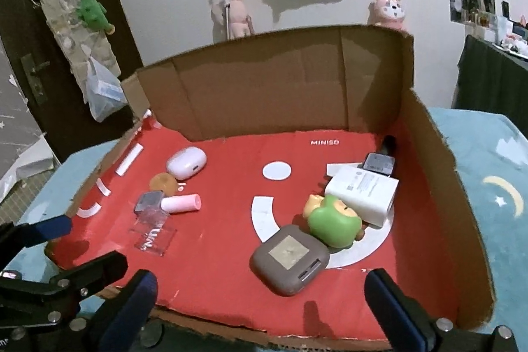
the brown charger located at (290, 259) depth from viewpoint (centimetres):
18.0
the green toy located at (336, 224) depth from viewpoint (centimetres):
17.5
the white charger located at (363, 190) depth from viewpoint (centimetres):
20.3
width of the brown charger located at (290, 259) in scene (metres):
0.050
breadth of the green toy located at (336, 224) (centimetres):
3.2
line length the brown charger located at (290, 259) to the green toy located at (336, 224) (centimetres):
4.2
